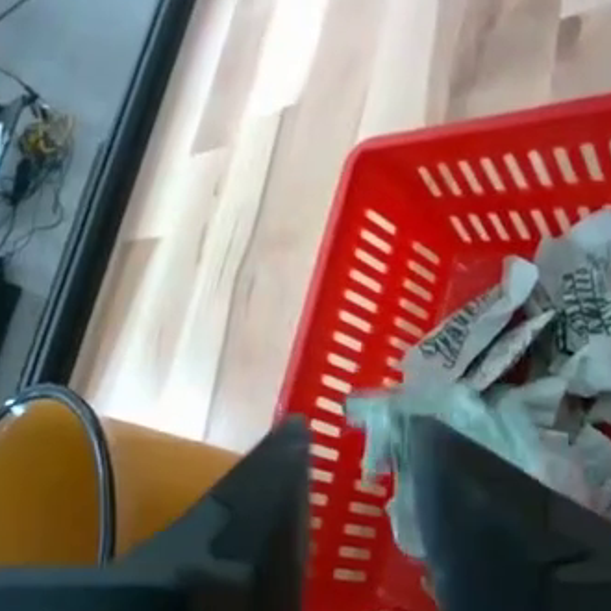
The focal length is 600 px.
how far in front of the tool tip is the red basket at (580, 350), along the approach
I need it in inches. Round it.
Around 2 inches forward.
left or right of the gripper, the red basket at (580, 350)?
I'm going with right.
